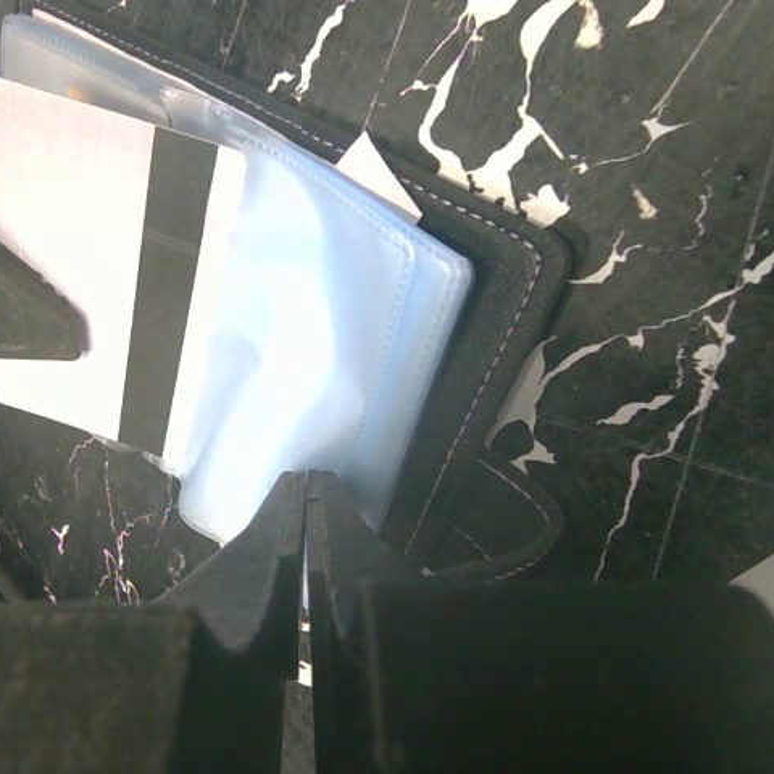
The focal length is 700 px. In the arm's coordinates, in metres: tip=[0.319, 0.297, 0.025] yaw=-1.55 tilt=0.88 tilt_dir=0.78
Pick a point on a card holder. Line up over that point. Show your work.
Card holder: at (516, 253)
Spot straight below the gripper: (336, 469)
Gap right in the image ≈ 0.042 m
Gap up in the image ≈ 0.050 m
Image right, in the arm's axes = (cos(yaw), sin(yaw)) = (cos(-1.55), sin(-1.55)) = (0.021, -1.000)
Image up, in the arm's axes = (-sin(yaw), cos(yaw)) = (1.000, 0.021)
Move = gap right · image right + gap up · image up = 0.042 · (0.021, -1.000) + 0.050 · (1.000, 0.021) = (0.051, -0.041) m
Goal = tip + move = (0.319, 0.297) + (0.051, -0.041) = (0.370, 0.256) m
Distance to move = √(0.051² + (-0.041)²) = 0.065 m
Lined up before the move (within 0.02 m)? 0.065 ≥ 0.02, so no
